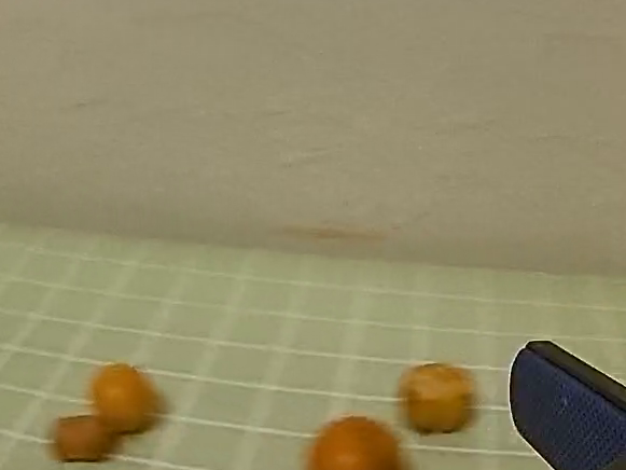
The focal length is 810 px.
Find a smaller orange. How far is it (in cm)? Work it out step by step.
Position in the image: (121, 394)
Edge pixels: (96, 371), (149, 424)
Span in the image = sqrt((149 - 96)^2 + (424 - 371)^2) = 75 px
Real span: about 3.6 cm
Distance from the camera = focal length * real span / span in the image = 810 * 3.6 / 75 = 38.9 cm
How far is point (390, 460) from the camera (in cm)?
32.0
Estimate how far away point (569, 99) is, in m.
0.492
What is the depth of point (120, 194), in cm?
59.1
